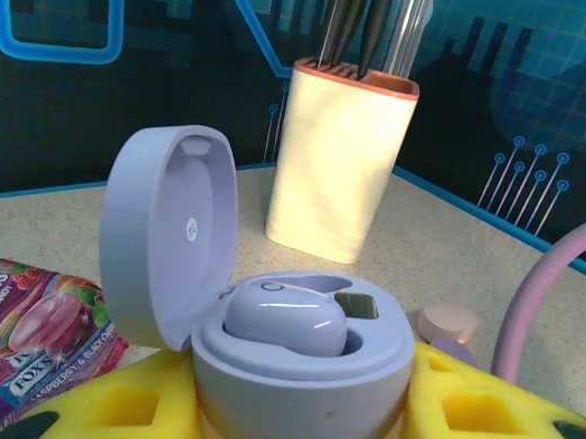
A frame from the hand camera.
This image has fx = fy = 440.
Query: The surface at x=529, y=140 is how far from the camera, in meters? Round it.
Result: Approx. 0.72 meters
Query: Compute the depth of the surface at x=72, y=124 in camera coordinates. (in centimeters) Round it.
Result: Approx. 53 centimeters
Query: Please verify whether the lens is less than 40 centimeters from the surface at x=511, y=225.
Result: No
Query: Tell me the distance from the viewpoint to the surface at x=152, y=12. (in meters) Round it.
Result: Approx. 0.53 meters
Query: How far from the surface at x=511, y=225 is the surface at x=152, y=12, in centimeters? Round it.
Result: Approx. 66 centimeters
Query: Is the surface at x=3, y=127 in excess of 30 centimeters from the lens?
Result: Yes
